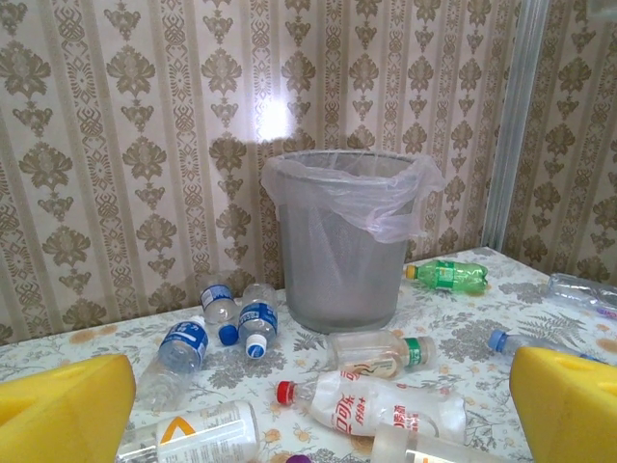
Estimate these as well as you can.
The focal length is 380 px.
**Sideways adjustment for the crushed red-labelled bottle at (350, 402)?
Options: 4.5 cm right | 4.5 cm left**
4.5 cm right

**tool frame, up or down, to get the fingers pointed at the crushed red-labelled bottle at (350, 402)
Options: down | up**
down

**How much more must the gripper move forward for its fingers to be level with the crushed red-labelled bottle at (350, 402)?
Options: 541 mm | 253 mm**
253 mm

